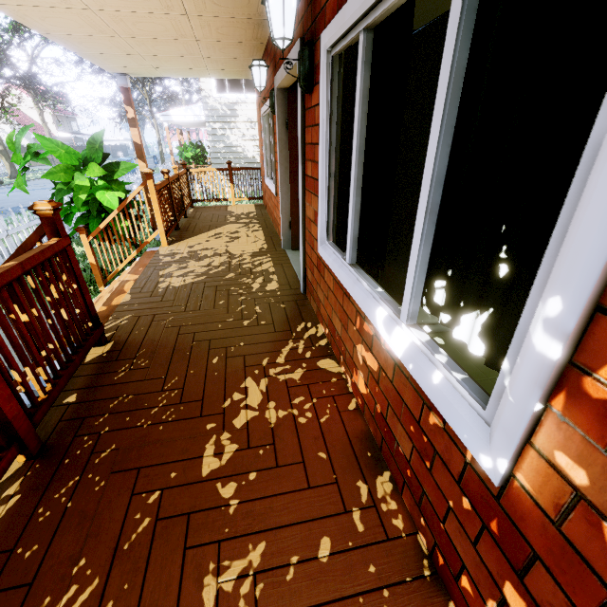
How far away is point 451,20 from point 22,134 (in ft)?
20.8

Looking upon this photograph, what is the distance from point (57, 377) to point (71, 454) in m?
0.55

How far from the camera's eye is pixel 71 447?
1.72 meters

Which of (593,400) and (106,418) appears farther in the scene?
(106,418)

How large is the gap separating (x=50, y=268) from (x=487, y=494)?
2.63 metres

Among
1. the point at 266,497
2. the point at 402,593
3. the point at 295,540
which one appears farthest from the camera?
the point at 266,497

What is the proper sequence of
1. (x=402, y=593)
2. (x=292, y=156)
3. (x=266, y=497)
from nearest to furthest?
1. (x=402, y=593)
2. (x=266, y=497)
3. (x=292, y=156)

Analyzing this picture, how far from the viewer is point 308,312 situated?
3053 mm

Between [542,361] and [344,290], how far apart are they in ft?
4.63

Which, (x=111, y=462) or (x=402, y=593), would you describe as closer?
(x=402, y=593)

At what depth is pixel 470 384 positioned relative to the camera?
3.20ft

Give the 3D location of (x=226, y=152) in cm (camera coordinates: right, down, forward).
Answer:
(-376, -737, 1478)

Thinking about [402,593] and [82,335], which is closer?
[402,593]

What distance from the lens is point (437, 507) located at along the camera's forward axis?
1.16 meters

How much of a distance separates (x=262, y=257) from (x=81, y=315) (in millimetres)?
2575

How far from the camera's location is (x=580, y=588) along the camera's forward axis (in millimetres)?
640

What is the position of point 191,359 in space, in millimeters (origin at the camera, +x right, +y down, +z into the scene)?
(-890, 447, 2404)

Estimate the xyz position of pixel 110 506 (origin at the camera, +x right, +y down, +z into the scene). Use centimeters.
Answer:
(-91, 96, 144)

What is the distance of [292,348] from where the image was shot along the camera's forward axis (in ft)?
8.28

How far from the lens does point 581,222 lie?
55 cm

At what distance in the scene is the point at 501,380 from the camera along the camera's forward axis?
2.63 ft

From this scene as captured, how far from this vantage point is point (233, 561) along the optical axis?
1246mm

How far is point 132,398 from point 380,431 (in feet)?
5.33
